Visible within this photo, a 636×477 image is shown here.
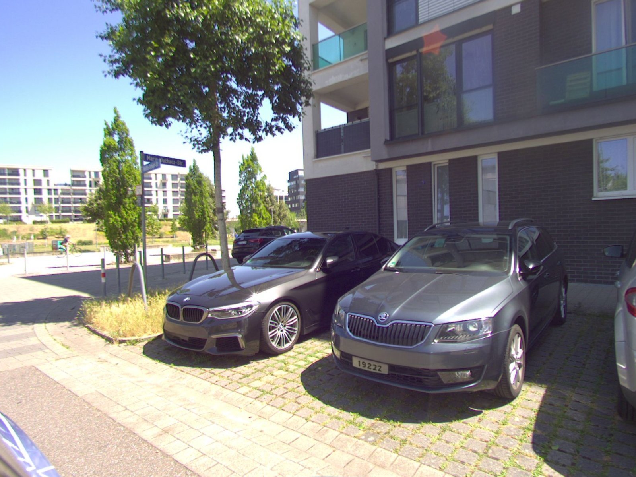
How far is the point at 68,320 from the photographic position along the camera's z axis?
7.65 m

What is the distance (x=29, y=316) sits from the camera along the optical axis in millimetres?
7989

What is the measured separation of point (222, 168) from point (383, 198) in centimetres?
522

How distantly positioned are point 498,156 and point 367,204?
391 cm

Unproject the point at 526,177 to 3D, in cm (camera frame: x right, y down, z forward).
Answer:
(488, -138, 914)

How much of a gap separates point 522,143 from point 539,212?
5.22ft

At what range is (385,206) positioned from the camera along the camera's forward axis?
1162 centimetres

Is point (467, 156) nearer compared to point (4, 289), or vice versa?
point (467, 156)

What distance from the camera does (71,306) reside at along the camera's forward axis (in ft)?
29.9

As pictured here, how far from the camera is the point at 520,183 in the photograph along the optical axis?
9.21m

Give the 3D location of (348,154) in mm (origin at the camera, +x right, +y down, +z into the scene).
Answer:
(971, -2543, 12365)

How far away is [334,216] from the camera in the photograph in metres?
13.0

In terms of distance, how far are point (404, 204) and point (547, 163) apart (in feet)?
12.4

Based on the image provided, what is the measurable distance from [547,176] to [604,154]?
1.17 meters

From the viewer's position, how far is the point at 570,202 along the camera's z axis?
8545mm

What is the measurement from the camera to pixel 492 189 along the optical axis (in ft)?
32.2

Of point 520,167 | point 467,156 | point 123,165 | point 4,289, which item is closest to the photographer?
point 520,167

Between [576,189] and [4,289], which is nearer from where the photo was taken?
[576,189]

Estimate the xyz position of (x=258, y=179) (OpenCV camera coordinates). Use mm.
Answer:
(-4210, -4044, 28217)

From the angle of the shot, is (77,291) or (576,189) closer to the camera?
(576,189)

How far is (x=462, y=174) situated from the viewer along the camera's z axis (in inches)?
398

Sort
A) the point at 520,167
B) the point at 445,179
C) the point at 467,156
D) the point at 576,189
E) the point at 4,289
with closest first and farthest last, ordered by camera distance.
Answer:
the point at 576,189, the point at 520,167, the point at 467,156, the point at 445,179, the point at 4,289

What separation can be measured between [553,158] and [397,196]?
4.13m
